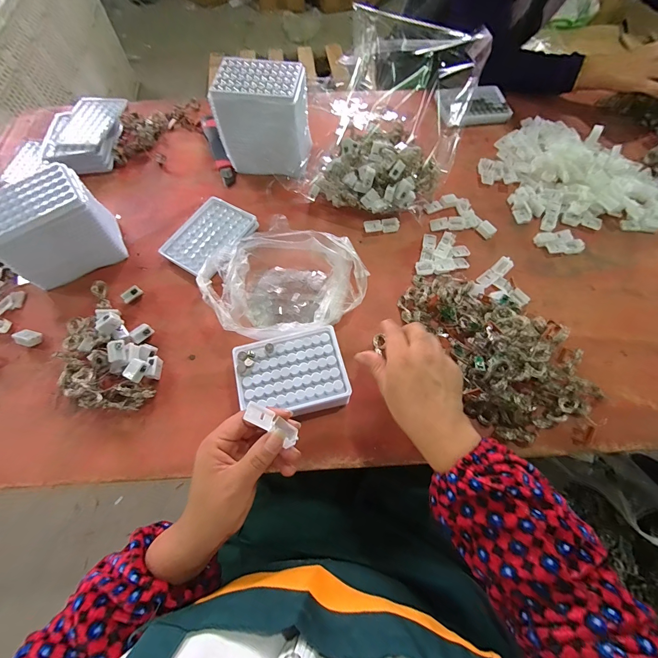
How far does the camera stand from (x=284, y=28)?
1.788 m

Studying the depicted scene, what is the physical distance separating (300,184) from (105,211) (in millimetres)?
307

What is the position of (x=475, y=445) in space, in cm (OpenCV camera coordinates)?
(13.2, 10.5, 28.6)

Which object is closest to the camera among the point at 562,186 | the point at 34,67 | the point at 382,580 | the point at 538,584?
the point at 538,584

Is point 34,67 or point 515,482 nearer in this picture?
point 515,482

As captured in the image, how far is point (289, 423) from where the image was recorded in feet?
1.005

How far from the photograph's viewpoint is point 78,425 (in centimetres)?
39.1

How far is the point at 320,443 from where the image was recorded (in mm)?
379

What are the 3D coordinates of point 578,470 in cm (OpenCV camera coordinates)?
(51.0, 29.1, 65.0)

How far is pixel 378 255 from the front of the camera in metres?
0.496

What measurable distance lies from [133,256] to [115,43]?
150.7cm

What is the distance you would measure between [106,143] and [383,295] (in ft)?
1.848

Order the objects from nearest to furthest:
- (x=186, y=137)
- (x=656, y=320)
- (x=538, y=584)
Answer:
(x=538, y=584), (x=656, y=320), (x=186, y=137)

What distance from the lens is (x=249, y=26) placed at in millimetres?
1795

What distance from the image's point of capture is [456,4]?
2.121 ft

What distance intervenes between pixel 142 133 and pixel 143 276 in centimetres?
30.8

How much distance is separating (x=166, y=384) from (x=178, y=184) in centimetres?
37.4

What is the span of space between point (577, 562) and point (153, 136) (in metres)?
0.836

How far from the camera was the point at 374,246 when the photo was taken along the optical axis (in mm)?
505

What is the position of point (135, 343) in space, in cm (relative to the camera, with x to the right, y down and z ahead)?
(-25.3, 1.9, 41.4)

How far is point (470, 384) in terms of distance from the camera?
1.245 ft

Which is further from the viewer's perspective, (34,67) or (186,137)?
(34,67)

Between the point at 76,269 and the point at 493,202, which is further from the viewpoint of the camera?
the point at 493,202
